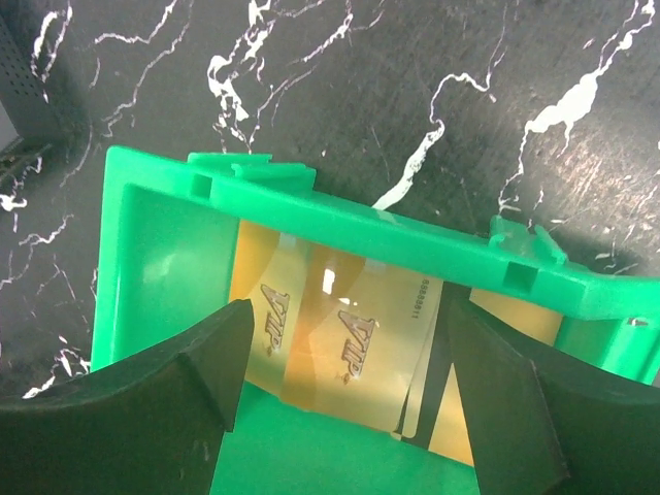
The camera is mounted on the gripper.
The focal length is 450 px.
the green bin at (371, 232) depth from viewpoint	114 millimetres.
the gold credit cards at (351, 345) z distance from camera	193 millimetres.
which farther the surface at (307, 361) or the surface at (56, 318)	The surface at (56, 318).
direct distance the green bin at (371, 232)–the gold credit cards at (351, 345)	91 millimetres.
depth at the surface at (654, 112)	152 millimetres.
